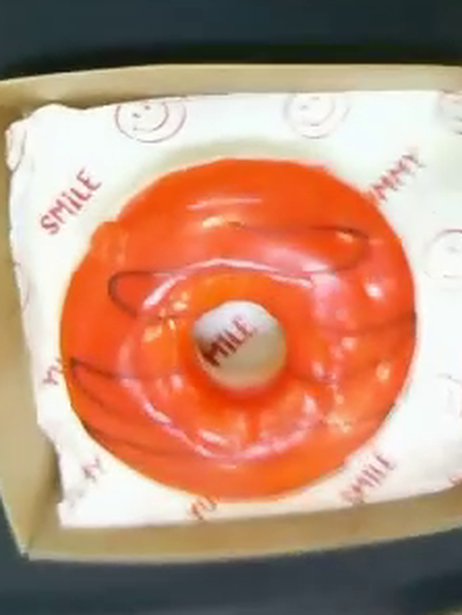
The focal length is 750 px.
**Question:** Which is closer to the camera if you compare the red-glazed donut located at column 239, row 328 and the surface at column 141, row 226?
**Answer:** The surface at column 141, row 226.

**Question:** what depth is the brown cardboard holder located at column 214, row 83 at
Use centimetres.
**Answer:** 18.6 cm.

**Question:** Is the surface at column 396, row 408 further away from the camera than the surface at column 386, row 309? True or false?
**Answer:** True.

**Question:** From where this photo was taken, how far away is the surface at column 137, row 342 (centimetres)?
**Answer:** 18.0 cm.

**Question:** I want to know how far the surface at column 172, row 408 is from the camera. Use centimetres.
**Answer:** 18.7 cm.

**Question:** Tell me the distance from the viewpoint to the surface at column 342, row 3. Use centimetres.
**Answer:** 19.0 cm.

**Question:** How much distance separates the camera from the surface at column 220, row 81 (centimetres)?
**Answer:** 18.6 cm.

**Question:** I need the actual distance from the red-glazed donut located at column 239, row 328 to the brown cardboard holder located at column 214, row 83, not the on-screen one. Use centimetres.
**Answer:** 6.5 cm.

